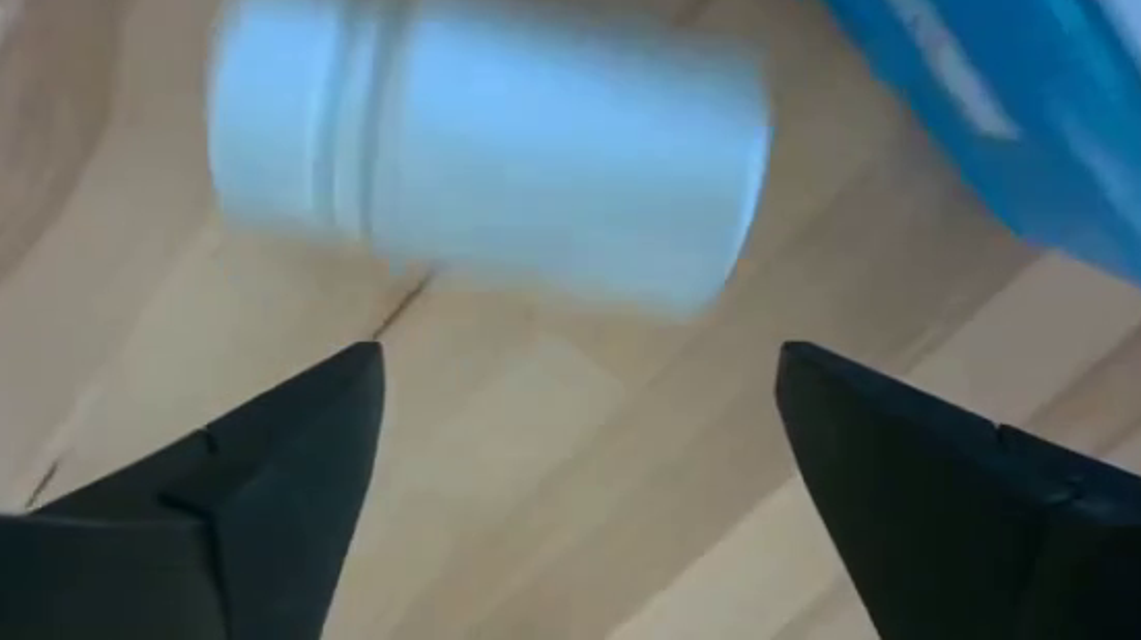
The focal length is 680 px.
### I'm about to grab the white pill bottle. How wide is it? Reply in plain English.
My estimate is 6.6 centimeters.

